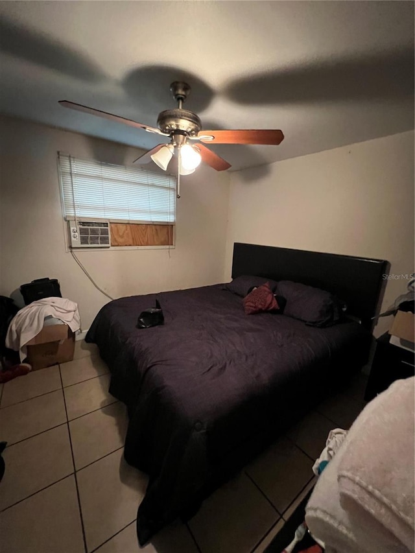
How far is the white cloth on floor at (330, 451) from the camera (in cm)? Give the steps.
Edge pixels: (340, 428), (314, 475)
Real size ≈ 17.8 cm
Size in the image = √((340 - 314)² + (475 - 428)²) = 54 px
Focal length ≈ 220 px
Depth = focal length × real size / size in the image = 220 × 17.8 / 54 = 72.5 cm
